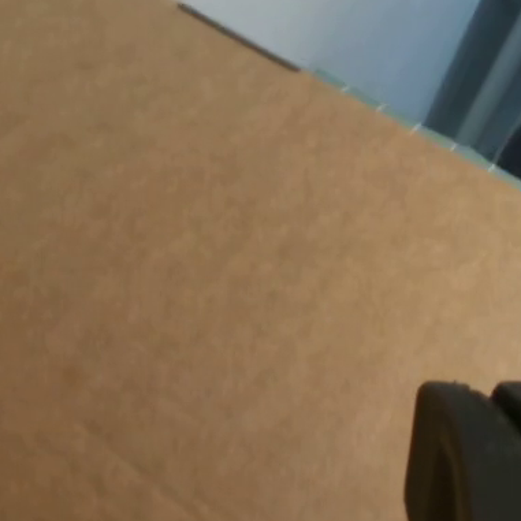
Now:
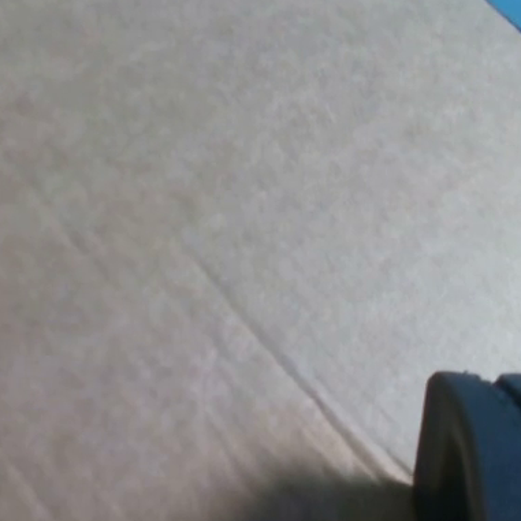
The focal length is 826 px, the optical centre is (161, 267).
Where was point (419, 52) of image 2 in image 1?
[291, 172]
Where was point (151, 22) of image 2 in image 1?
[35, 223]
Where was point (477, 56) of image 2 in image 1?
[351, 158]
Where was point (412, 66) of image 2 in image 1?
[284, 187]
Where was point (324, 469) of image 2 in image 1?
out of view
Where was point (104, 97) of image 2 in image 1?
out of view
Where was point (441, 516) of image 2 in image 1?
on the gripper
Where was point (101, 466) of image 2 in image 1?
out of view
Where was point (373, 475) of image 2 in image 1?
out of view
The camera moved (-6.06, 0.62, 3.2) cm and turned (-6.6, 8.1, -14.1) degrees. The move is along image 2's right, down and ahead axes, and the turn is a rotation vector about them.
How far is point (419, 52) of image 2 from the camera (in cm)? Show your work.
Match in image 1: (291, 172)
Lens distortion: small
Corrected for the turn = (291, 172) rotated by (6.6, -8.1, 14.1) degrees = (206, 97)
Parallax in x = 206 - 419 = -213 px
Pixels from centre = 206 - 161 = 45 px
Depth = (focal length * move right - pixels from centre * move ahead) / parallax = (826 * (-6.06) - 45 * 3.2) / (-213) = (-5005.56 - 144) / (-213) = -5149.56 / (-213) = 24.2 cm
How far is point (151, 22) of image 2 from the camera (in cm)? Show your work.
Match in image 1: (35, 223)
Lens distortion: small
Corrected for the turn = (35, 223) rotated by (6.6, -8.1, 14.1) degrees = (-62, 79)
Parallax in x = -62 - 151 = -213 px
Pixels from centre = -62 - 161 = -223 px
Depth = (focal length * move right - pixels from centre * move ahead) / parallax = (826 * (-6.06) - (-223) * 3.2) / (-213) = (-5005.56 - (-713.6)) / (-213) = -4291.96 / (-213) = 20.2 cm
